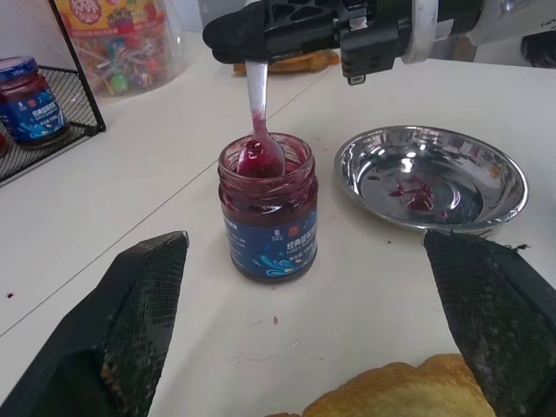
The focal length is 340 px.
**Question:** How far does the camera sit from the steel plate at pixel 433,176?
A: 410 millimetres
B: 290 millimetres
**Answer:** B: 290 millimetres

**Question:** the camera and the spoon at pixel 258,130 less than 140 millimetres apart?
A: No
B: Yes
**Answer:** A: No

**Question:** Camera distance of the spot at 150,351?
A: 38 millimetres
B: 11 millimetres
C: 73 millimetres
D: 20 millimetres
**Answer:** C: 73 millimetres

**Question:** How far is the steel plate at pixel 433,176 located from the spoon at pixel 258,130?
A: 175 millimetres
B: 112 millimetres
**Answer:** A: 175 millimetres

